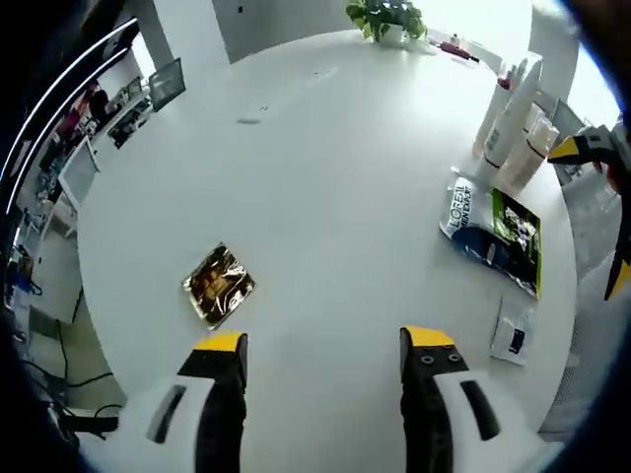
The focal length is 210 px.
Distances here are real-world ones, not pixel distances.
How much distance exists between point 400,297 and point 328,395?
97 millimetres

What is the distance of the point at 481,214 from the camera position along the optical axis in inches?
6.85

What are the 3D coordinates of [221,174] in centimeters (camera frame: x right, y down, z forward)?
(-12.7, -8.0, 24.1)

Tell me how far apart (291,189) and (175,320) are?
0.607 feet

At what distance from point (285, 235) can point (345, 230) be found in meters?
0.055

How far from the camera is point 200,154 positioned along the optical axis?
0.275m

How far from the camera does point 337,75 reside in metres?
0.375

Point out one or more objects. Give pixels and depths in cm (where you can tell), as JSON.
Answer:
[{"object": "potted plant", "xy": [386, 18]}, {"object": "small clear sachet", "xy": [511, 333]}, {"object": "white round table", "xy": [325, 168], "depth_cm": 22.5}, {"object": "gold sachet", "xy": [219, 284], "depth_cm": 17.2}]

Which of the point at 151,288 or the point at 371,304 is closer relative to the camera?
the point at 371,304

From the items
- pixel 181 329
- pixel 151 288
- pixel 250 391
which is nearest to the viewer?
pixel 250 391

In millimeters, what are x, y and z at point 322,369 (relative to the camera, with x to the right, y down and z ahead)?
(3, 100, 134)

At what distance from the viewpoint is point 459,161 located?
0.713ft

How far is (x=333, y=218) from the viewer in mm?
193

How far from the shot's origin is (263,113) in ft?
1.004

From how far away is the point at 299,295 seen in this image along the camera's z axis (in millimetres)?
163

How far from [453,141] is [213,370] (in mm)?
354

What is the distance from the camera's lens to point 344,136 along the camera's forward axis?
251 mm

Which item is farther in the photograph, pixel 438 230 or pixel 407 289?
pixel 438 230
